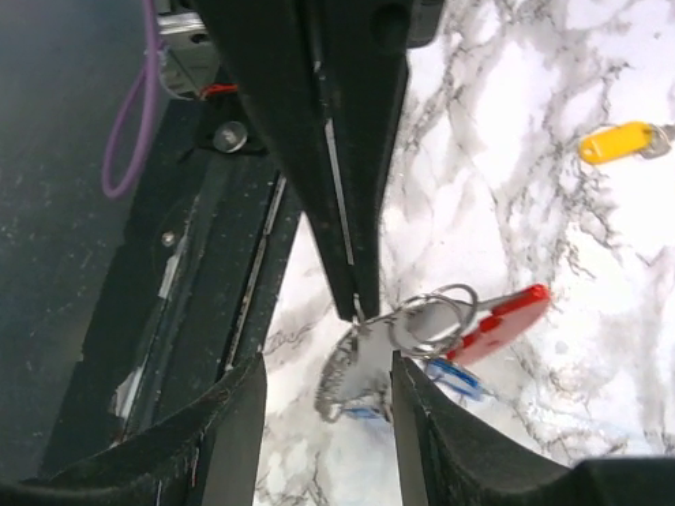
**Question:** Suppose the yellow tag at (623, 139) gets bumped leftward in the photo. Does that move it toward the centre?
**Answer:** Yes.

**Question:** Suppose the red clip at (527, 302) gets flicked horizontally so it leaves the picture as soon as possible. Does it go left or right?
**Answer:** Right.

**Question:** Holding the red clip still, which way must the gripper be shifted, right or left as the camera sees it, to end up at the red clip?
**Answer:** Right.

**Question:** In the camera image, does the yellow tag at (623, 139) fail to be on the gripper's left?
**Answer:** Yes.

**Question:** Is the sign of range_to(the red clip) minus range_to(the yellow tag at (623, 139)) positive or negative?
**Answer:** Negative.

